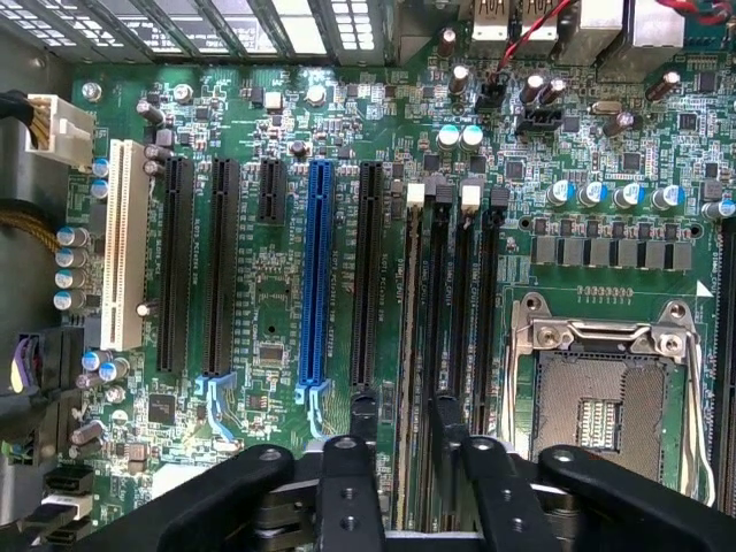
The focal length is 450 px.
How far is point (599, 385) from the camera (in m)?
0.18
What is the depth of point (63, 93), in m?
0.20
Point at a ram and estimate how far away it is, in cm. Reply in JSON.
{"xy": [411, 346], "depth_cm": 18.4}
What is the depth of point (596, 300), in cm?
18.0
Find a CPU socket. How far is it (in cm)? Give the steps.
Location: (598, 403)
Edges: (503, 381), (700, 400)
Size in the image = sqrt((700 - 503)**2 + (400 - 381)**2) = 198 px
Physical size ~ 7.4 cm
Depth = focal length * physical size / size in the image = 450 * 7.4 / 198 = 16.8 cm
